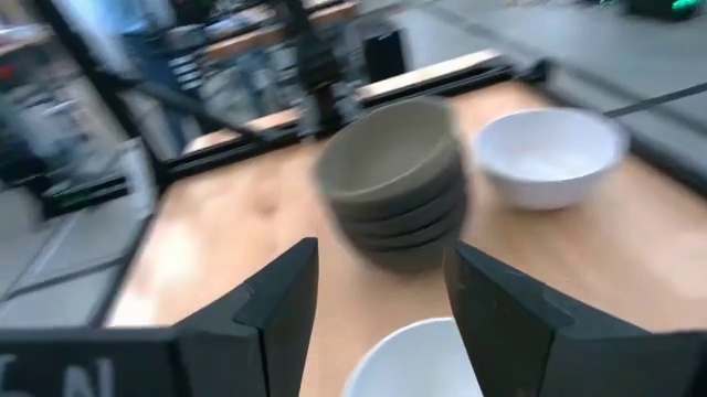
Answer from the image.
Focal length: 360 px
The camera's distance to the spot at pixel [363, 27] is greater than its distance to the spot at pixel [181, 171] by 179 cm.
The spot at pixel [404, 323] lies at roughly 35 cm from the camera.
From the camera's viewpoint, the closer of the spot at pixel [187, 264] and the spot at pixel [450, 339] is the spot at pixel [450, 339].
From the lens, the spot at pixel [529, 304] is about 7 cm away.
